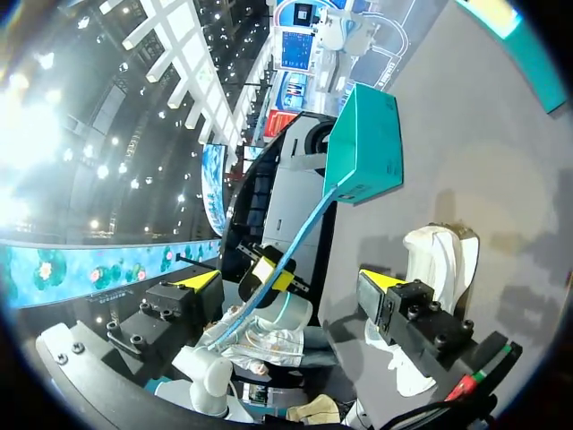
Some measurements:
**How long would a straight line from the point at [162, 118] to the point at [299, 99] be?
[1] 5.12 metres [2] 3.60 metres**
1

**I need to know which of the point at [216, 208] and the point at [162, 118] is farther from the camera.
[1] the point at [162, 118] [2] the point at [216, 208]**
2

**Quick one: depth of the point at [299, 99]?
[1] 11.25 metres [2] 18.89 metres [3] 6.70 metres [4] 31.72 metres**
3

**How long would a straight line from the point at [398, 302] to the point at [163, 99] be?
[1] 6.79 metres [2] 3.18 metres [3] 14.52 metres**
1

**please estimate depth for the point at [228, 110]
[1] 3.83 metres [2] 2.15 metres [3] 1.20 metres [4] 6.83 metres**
4

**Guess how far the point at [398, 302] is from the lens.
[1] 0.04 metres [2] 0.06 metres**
2

